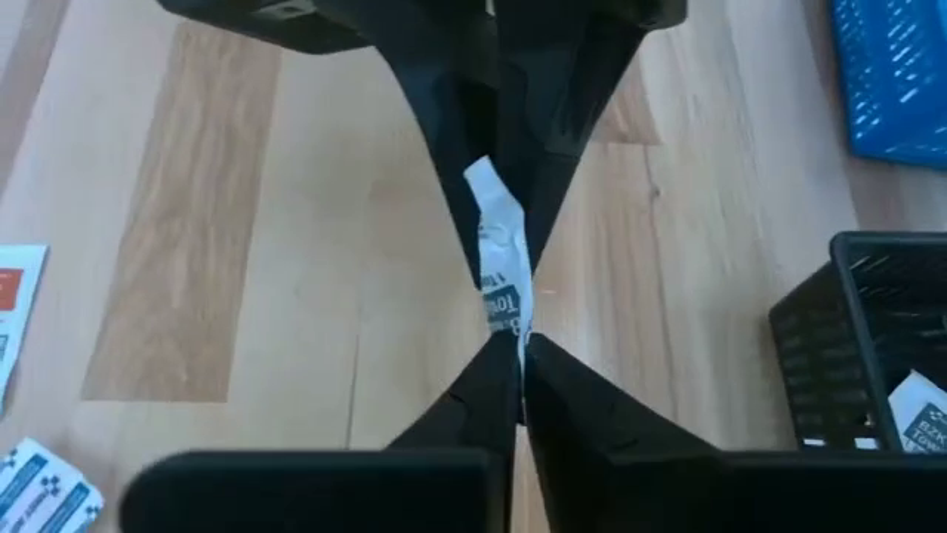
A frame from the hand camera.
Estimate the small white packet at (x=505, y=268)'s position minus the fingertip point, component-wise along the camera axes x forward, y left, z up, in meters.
[0.002, 0.003, 0.018]
